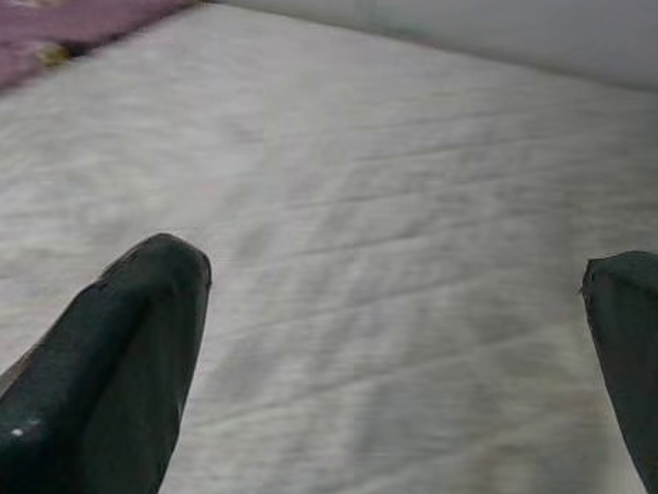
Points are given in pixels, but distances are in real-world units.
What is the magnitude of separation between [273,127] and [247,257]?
32.5 cm

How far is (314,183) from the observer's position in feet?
2.701

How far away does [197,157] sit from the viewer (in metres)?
0.862

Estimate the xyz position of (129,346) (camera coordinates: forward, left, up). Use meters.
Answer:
(0.068, 0.023, -0.011)

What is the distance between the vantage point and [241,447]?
499 mm

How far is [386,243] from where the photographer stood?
28.67 inches

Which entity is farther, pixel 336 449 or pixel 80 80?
pixel 80 80

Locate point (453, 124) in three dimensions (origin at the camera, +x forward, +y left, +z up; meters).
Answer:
(0.992, -0.213, 0.209)

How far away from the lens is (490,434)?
525mm

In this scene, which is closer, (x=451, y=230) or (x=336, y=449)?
(x=336, y=449)

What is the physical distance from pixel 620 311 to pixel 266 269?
598mm

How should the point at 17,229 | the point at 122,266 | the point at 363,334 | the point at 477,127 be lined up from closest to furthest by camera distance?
1. the point at 122,266
2. the point at 363,334
3. the point at 17,229
4. the point at 477,127

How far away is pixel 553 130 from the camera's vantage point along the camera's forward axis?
99.4 centimetres

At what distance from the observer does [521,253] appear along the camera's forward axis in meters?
0.731

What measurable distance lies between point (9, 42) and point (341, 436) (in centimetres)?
99.4

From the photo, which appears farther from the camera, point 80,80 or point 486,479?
point 80,80

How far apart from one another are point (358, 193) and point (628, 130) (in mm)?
542

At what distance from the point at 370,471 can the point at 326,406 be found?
0.074 m

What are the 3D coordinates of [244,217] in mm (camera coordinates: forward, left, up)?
(751, 107, 37)

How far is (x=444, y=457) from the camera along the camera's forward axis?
1.652ft

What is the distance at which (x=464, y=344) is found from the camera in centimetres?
60.7

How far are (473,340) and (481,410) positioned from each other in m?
0.087

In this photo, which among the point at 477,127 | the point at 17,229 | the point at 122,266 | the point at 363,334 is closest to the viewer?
the point at 122,266
